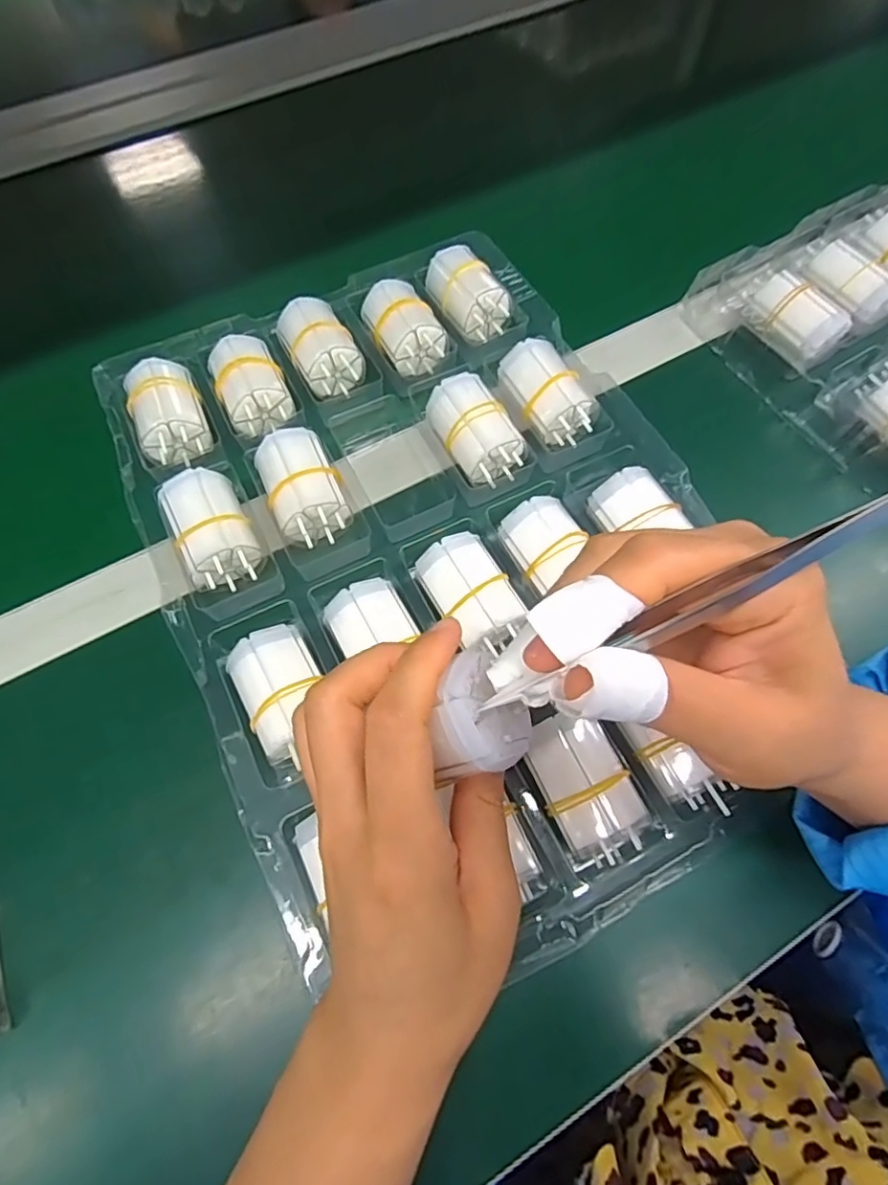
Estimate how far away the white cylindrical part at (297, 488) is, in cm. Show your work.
Opposite edges: (285, 428), (330, 543)
Actual size ≈ 7.0 cm
Size in pixels = √((330 − 285)² + (543 − 428)²) = 123 px
Focal length ≈ 590 px
Depth = focal length × actual size / size in pixels = 590 × 7.0 / 123 = 33.6 cm
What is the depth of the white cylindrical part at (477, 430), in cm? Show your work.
Opposite edges: (444, 379), (511, 479)
Actual size ≈ 7.2 cm
Size in pixels = √((511 − 444)² + (479 − 379)²) = 120 px
Depth = focal length × actual size / size in pixels = 590 × 7.2 / 120 = 35.4 cm
